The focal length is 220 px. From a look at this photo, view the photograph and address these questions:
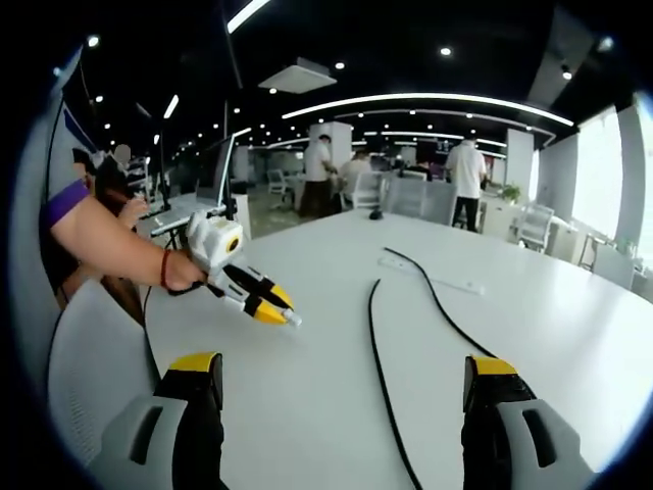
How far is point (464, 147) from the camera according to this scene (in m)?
2.086

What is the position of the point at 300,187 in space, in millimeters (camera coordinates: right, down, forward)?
(-731, -1370, 4269)

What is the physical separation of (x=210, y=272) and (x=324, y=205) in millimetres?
3711

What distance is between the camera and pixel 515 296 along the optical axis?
419mm

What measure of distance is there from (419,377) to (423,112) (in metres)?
5.860

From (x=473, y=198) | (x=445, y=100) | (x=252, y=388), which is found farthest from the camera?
(x=445, y=100)

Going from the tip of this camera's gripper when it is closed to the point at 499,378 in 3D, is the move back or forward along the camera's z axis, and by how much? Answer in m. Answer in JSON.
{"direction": "back", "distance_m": 0.062}

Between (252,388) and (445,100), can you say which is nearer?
(252,388)

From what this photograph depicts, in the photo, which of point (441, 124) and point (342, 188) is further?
point (441, 124)

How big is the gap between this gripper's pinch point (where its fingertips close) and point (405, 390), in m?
0.189

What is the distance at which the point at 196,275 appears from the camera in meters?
0.271

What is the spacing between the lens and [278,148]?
16.608 ft

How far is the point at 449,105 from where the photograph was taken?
12.011 ft

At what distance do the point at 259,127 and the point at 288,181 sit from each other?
1981 millimetres

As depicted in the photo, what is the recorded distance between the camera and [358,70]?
2.635 metres

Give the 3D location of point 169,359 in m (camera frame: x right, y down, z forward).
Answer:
(-0.277, 0.176, 0.249)

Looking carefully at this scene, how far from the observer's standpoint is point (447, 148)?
2757mm

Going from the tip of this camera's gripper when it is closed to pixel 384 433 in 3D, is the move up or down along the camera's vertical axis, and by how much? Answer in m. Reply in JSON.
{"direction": "down", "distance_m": 0.146}

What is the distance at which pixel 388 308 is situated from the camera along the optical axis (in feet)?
1.357

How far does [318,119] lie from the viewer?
492.5 cm

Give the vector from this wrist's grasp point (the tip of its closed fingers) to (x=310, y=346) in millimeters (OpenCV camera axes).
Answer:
(-44, 85, 195)

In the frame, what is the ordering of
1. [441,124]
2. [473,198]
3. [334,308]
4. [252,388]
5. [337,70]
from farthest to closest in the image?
[441,124], [337,70], [473,198], [334,308], [252,388]

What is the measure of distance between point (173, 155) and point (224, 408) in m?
5.697

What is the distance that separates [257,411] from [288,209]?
4660mm

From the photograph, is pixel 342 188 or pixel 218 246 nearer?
pixel 218 246

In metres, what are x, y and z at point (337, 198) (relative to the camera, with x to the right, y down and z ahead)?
(0.018, -0.915, 3.495)

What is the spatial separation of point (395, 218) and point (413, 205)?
0.719 ft
